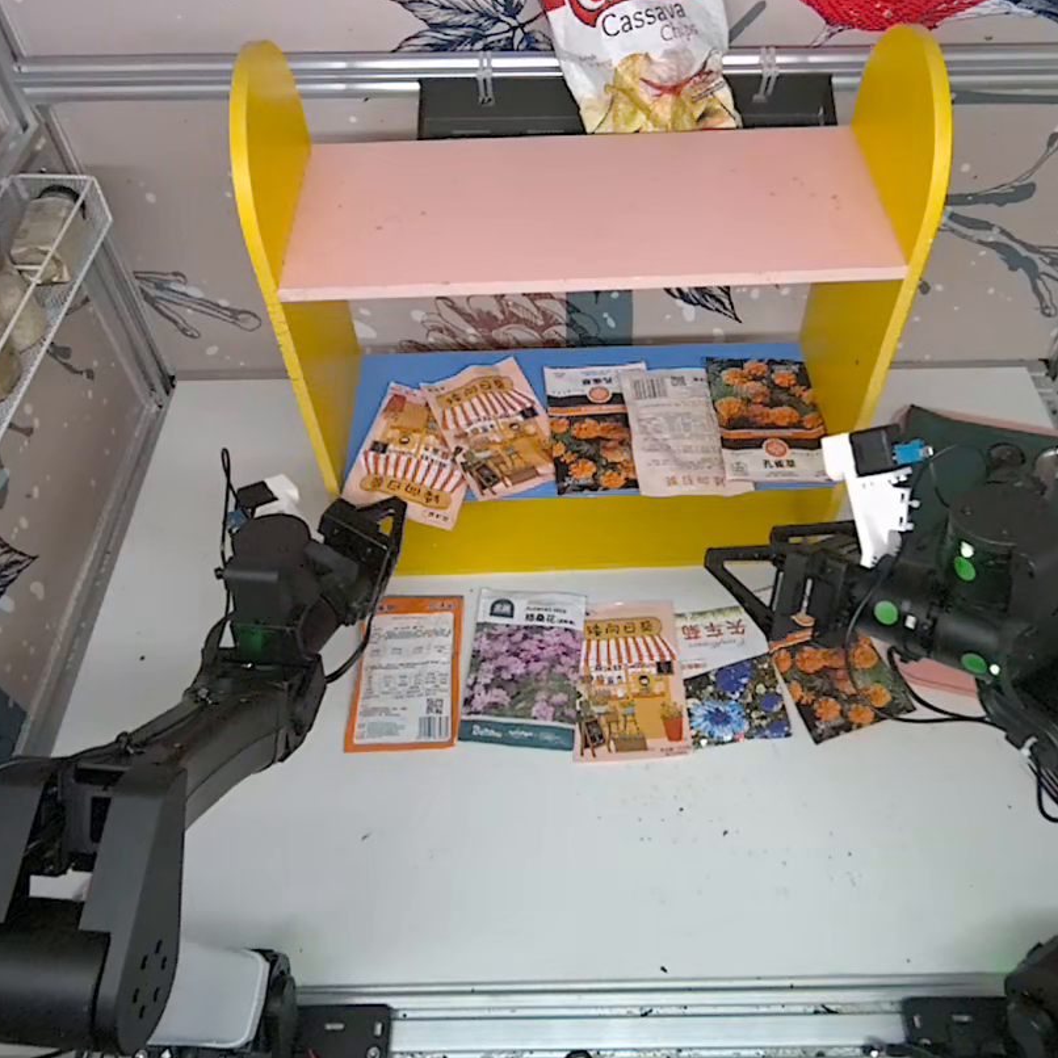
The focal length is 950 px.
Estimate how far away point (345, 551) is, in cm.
80.1
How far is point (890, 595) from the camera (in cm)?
61.9
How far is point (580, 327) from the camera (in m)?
1.243
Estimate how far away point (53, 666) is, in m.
1.033
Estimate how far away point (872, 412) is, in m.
0.868
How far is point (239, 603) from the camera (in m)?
0.690
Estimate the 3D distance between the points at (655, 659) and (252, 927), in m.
0.438
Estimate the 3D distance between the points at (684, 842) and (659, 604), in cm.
24.4
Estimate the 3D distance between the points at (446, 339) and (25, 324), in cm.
54.0
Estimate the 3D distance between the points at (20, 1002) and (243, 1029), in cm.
23.3
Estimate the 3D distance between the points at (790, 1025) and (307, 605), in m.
0.518
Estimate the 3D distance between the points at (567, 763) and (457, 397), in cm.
38.4
